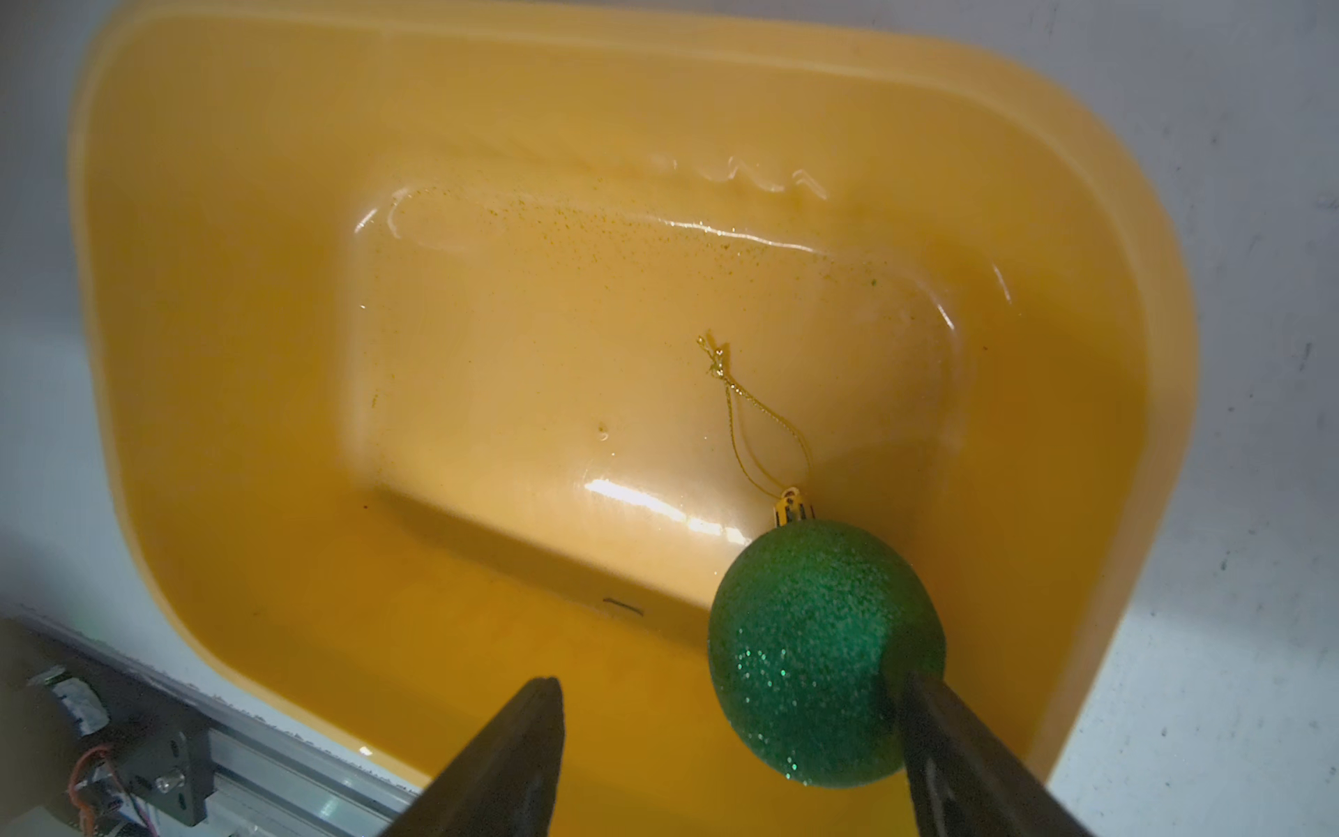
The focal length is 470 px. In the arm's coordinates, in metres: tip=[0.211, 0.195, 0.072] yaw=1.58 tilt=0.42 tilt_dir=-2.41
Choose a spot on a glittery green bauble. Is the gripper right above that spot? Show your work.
Glittery green bauble: pixel (826, 653)
Going straight down, the gripper lands at: (723, 674)
Error right in the image ≈ 0.021 m
Error up in the image ≈ 0.010 m
Image right, in the arm's axes = (cos(yaw), sin(yaw)) = (cos(1.58), sin(1.58)) = (-0.009, 1.000)
Image up, in the arm's axes = (-sin(yaw), cos(yaw)) = (-1.000, -0.009)
Move = error right × image right + error up × image up = 0.021 × (-0.009, 1.000) + 0.010 × (-1.000, -0.009) = (-0.010, 0.021) m
Target = tip + move = (0.211, 0.195) + (-0.010, 0.021) = (0.201, 0.216) m
Distance to move = √((-0.010)² + 0.021²) = 0.023 m
Lined up (within 0.02 m)? 0.023 ≥ 0.02, so no
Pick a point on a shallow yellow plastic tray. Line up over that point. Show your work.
Shallow yellow plastic tray: pixel (217, 289)
Going straight down, the gripper lands at: (723, 674)
Error right in the image ≈ -0.157 m
Error up in the image ≈ 0.082 m
Image right, in the arm's axes = (cos(yaw), sin(yaw)) = (cos(1.58), sin(1.58)) = (-0.009, 1.000)
Image up, in the arm's axes = (-sin(yaw), cos(yaw)) = (-1.000, -0.009)
Move = error right × image right + error up × image up = -0.157 × (-0.009, 1.000) + 0.082 × (-1.000, -0.009) = (-0.081, -0.158) m
Target = tip + move = (0.211, 0.195) + (-0.081, -0.158) = (0.130, 0.037) m
Distance to move = √((-0.081)² + (-0.158)²) = 0.178 m
Lined up before the move (within 0.02 m)? 0.178 ≥ 0.02, so no
